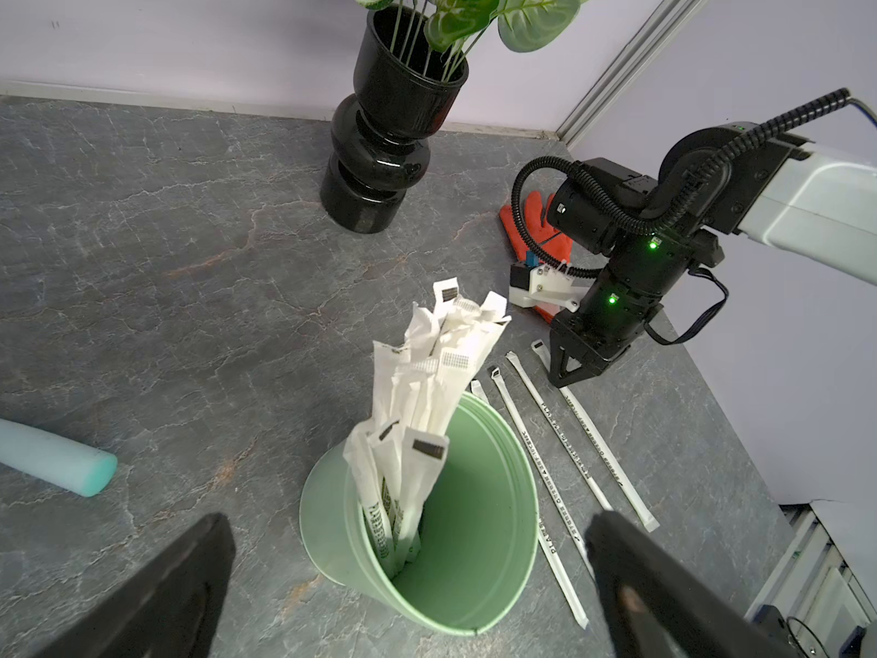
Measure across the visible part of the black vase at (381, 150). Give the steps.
True size ≈ 18.7 cm
Edge pixels: (355, 230), (422, 31)
Size in pixels = sqrt((422 - 355)^2 + (230 - 31)^2) = 210 px
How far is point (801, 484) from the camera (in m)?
0.547
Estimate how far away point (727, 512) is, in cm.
48.8
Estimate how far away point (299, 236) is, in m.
0.396
